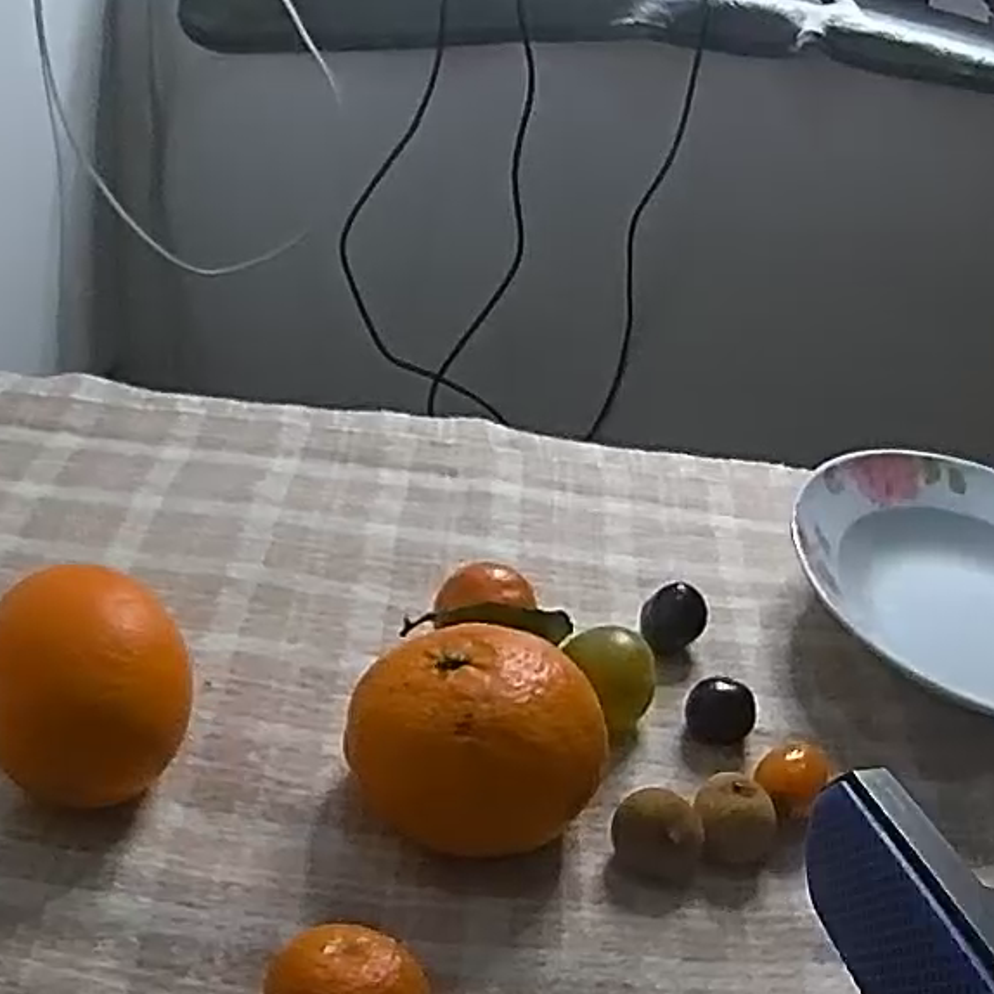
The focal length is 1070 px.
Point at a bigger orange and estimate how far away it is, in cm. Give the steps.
Pixel: (473, 736)
Endpoints: (345, 740), (606, 740)
Span in the image = 606 - 345 = 261 px
Real span ≈ 7.4 cm
Distance from the camera = focal length · real span / span in the image = 1070 · 7.4 / 261 = 30.3 cm
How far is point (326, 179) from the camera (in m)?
0.727
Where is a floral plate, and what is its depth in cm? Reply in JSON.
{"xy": [984, 587], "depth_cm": 41.5}
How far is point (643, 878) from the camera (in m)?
0.293
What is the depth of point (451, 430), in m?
0.507
